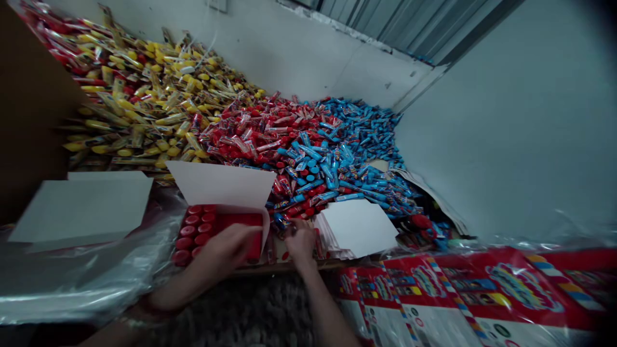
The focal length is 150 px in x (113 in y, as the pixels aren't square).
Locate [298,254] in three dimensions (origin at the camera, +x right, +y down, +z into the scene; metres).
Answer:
(-0.006, 0.234, 0.327)

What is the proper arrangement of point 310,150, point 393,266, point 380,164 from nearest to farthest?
point 393,266 < point 310,150 < point 380,164

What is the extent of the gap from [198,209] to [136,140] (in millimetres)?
363

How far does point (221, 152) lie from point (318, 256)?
1.691 ft

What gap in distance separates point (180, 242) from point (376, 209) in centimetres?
55.8

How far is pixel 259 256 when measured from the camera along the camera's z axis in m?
0.397

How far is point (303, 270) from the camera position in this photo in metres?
0.309

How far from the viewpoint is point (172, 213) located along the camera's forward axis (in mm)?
402

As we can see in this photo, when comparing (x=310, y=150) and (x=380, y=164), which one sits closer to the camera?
(x=310, y=150)

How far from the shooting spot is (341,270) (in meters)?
0.436

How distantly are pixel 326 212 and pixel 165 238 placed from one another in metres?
0.421

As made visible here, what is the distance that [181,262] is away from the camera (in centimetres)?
28.3

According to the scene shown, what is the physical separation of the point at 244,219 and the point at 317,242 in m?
0.234

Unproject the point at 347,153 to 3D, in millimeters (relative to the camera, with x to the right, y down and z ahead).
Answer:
(211, -122, 691)

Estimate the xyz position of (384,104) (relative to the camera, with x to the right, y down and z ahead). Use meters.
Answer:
(0.645, -0.709, 1.171)

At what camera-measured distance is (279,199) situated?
1.653 ft

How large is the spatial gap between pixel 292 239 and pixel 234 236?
0.178 metres

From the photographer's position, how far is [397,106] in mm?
1161

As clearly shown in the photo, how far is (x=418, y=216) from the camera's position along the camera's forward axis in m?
0.480

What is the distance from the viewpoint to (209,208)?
14.46 inches

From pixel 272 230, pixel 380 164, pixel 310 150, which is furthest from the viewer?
pixel 380 164
